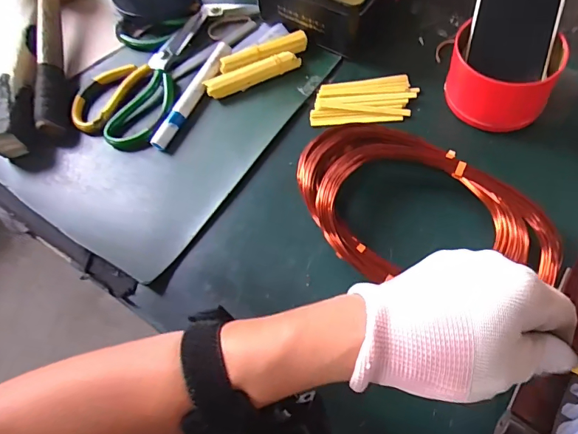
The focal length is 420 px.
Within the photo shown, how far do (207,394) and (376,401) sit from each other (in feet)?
0.496

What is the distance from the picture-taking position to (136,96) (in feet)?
1.626

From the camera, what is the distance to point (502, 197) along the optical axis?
0.340 m

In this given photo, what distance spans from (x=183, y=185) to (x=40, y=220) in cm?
13.7

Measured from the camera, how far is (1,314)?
1.407m

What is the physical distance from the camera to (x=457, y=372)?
0.653 ft

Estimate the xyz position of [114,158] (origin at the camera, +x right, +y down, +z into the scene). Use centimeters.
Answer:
(-17.6, -6.1, 46.8)

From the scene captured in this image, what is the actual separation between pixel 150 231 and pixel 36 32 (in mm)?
305

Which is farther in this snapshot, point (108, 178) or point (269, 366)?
point (108, 178)

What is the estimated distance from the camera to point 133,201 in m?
0.443

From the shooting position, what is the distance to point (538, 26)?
360 millimetres

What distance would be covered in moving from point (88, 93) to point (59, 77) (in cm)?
3.3

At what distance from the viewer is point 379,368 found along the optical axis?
0.667ft

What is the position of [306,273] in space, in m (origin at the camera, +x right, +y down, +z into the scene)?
(0.018, 0.050, 0.372)

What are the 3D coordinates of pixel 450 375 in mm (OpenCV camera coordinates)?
(82, 80, 201)

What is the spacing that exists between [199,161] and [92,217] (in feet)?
0.368

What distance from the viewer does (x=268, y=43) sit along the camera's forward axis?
474 millimetres

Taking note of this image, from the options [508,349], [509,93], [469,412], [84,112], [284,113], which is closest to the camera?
[508,349]

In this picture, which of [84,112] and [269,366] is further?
[84,112]

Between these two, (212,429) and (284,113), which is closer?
(212,429)

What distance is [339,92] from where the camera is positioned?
45.2 cm

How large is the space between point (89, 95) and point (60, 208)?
141 mm

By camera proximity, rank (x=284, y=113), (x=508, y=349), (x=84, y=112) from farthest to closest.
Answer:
(x=84, y=112) > (x=284, y=113) > (x=508, y=349)
